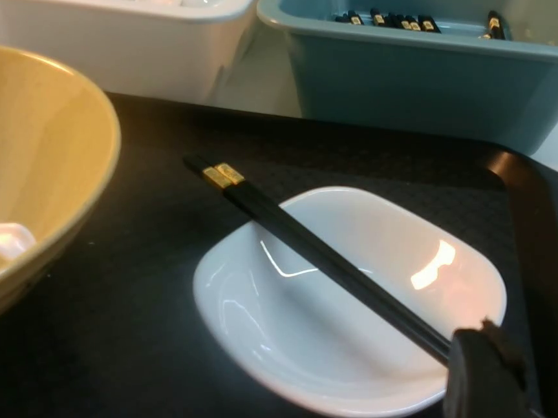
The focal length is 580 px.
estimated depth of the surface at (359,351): 10.0 in
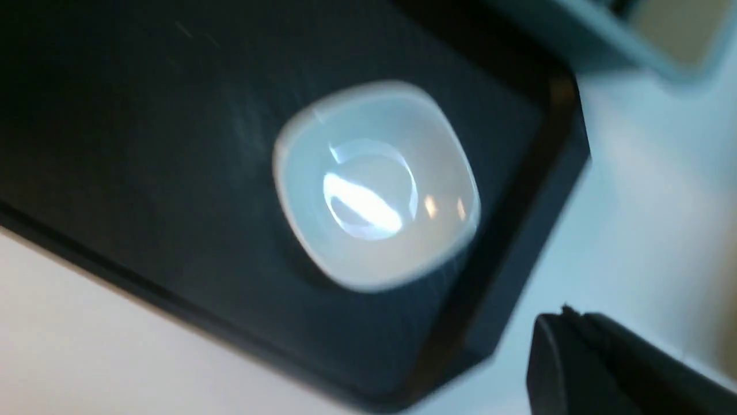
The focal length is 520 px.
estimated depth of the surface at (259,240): 13.1 in
